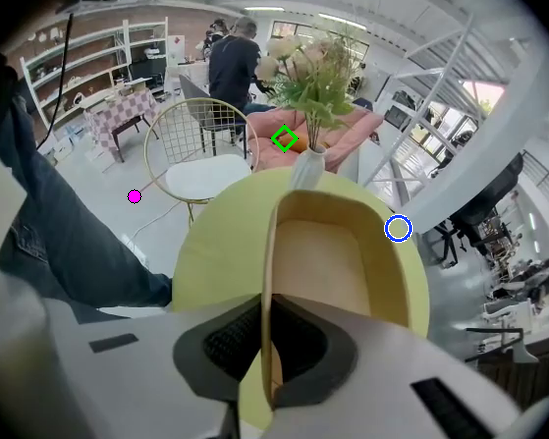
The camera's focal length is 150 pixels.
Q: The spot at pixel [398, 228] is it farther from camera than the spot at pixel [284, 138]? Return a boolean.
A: False
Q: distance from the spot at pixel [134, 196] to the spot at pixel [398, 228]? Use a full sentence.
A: A straight line from the spot at pixel [134, 196] to the spot at pixel [398, 228] would be 172.9 cm long.
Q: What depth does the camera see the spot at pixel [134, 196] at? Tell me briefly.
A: The spot at pixel [134, 196] sits 100.0 cm from the camera.
